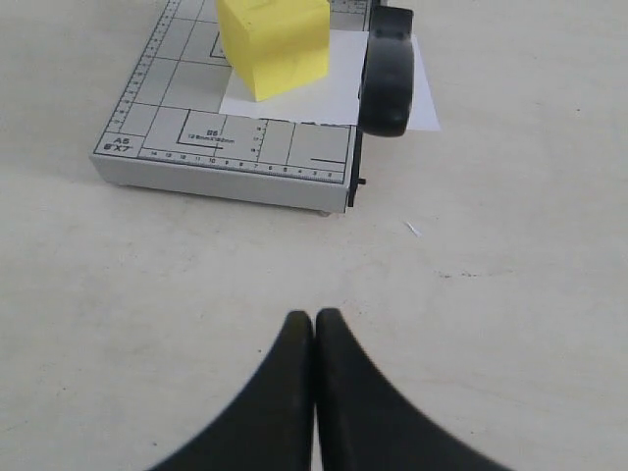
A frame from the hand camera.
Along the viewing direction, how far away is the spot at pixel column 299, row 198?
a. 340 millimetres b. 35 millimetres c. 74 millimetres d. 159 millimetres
a

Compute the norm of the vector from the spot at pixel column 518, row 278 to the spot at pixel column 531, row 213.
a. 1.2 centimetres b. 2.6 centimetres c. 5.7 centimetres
c

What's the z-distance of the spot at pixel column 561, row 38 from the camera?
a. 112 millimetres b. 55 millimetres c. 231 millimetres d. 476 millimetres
d

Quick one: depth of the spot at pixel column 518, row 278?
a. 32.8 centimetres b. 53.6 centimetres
a

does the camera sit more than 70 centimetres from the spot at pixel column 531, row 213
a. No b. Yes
a

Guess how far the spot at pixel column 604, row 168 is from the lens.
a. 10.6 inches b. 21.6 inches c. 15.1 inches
c

